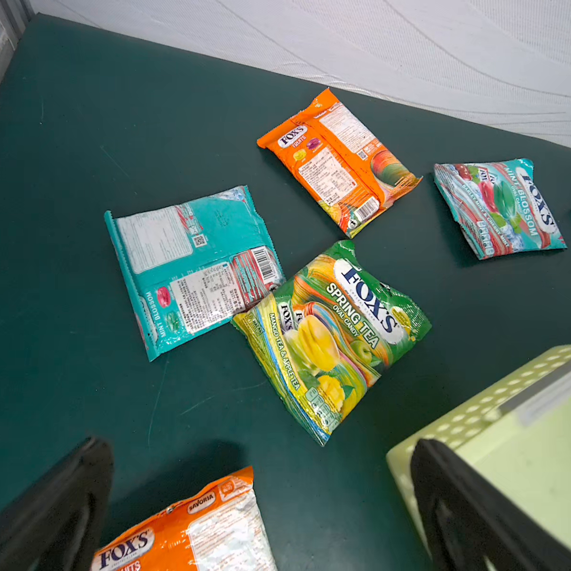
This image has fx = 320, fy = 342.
After a quarter turn clockwise of the image, which of the orange packet located at (332, 153) or the Spring Tea packet located at (335, 326) lies closer to the left edge?

the Spring Tea packet

Which side of the teal packet located at (196, 254), left or right in the camera view, faces away from the Spring Tea packet located at (335, 326)?

left

Which way do you tap the Spring Tea packet located at (335, 326), right or left in this view, to close the gap between it and the teal packet located at (196, 254)?

left

